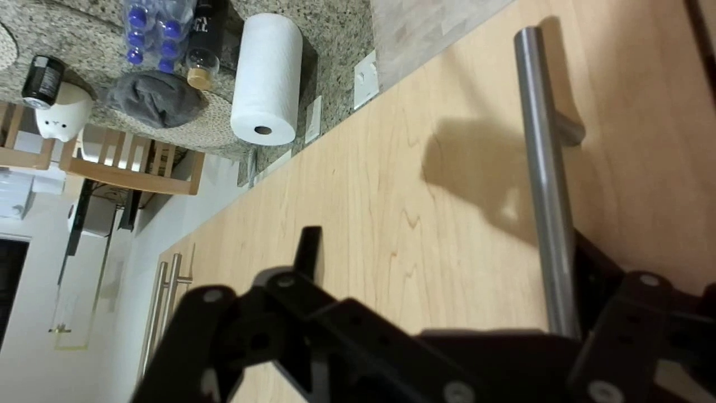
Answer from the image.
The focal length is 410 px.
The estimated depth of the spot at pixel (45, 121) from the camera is 1045 millimeters.
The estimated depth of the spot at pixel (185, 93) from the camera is 1067 millimeters.
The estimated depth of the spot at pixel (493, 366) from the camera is 86 millimeters.
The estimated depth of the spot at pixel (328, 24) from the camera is 1048 millimeters.
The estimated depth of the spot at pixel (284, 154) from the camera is 1239 millimeters.
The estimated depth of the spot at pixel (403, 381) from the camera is 72 millimeters.
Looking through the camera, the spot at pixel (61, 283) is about 3416 millimeters away.
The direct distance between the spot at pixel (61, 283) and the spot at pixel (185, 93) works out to 3254 millimeters.
